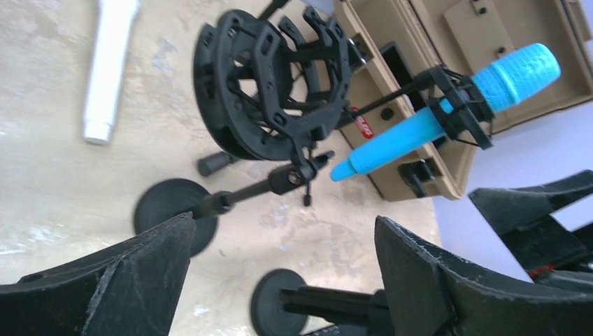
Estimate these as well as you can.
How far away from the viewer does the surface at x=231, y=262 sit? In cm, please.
44.0 centimetres
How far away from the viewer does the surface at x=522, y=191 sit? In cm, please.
26.7 centimetres
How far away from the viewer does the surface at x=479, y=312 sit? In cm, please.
6.3 centimetres
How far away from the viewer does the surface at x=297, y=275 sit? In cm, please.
49.6 centimetres
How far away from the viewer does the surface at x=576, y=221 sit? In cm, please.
66.4 centimetres
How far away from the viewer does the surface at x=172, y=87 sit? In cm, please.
44.8 centimetres
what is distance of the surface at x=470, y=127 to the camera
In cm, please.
25.4 centimetres
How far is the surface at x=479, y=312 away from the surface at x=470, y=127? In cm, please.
22.9 centimetres
